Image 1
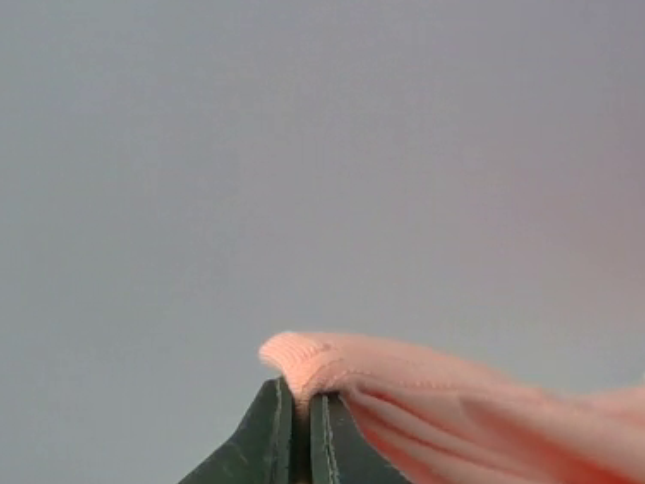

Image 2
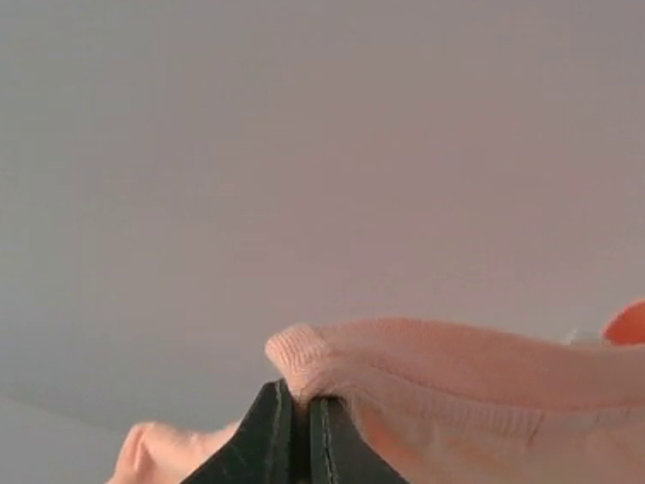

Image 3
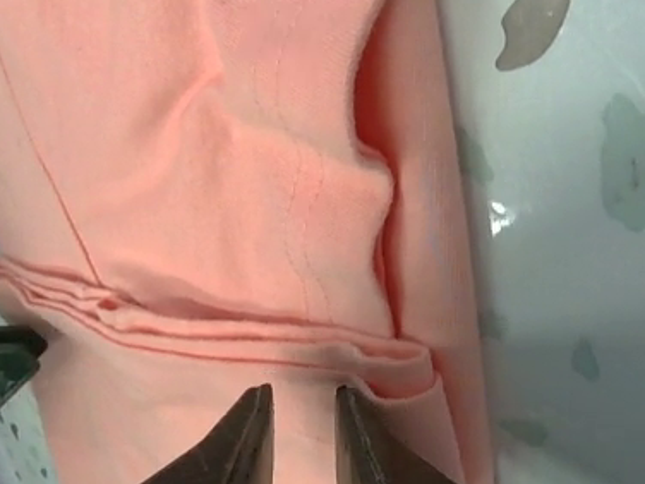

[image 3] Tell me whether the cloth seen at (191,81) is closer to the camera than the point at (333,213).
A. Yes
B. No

B

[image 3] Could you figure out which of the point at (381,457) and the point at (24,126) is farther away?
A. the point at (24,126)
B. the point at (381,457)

A

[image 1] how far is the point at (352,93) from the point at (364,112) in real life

18 mm

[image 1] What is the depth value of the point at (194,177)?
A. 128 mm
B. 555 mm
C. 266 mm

B

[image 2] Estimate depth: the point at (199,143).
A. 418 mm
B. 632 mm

A

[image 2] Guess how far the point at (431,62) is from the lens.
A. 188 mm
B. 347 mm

B

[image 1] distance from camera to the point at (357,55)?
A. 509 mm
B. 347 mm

A

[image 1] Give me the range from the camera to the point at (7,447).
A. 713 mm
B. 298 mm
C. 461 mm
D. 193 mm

A

